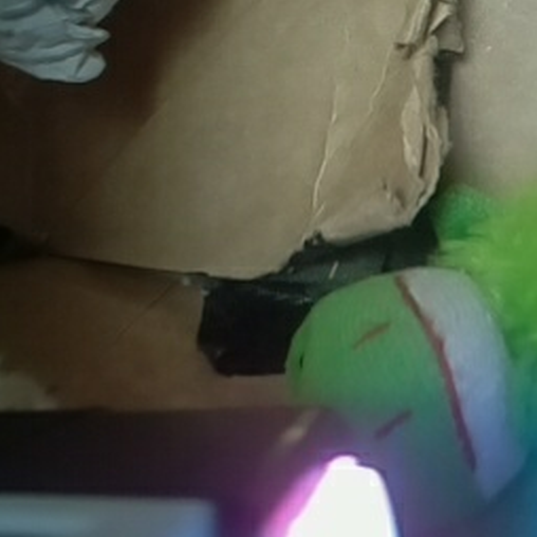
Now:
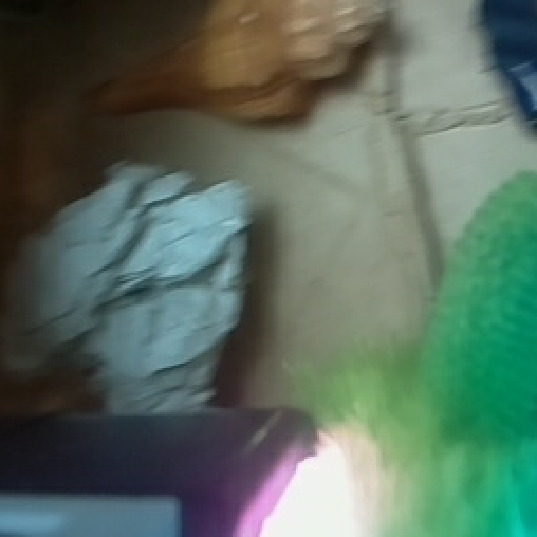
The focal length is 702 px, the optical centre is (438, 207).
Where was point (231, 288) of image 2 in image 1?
out of view
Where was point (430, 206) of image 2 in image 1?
out of view
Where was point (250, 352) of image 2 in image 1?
[186, 16]
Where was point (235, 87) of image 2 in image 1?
out of view
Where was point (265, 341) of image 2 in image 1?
[209, 8]
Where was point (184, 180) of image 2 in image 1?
out of view
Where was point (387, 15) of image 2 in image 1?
out of view
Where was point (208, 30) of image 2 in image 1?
out of view
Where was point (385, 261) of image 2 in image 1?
out of view
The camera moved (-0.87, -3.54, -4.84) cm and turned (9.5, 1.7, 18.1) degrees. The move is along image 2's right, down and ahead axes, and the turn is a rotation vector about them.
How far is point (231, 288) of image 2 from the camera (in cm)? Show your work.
Match in image 1: out of view, so can't triangulate
Depth ≈ 16.6 cm
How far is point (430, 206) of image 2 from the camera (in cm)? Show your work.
Match in image 1: out of view, so can't triangulate
Depth ≈ 18.2 cm
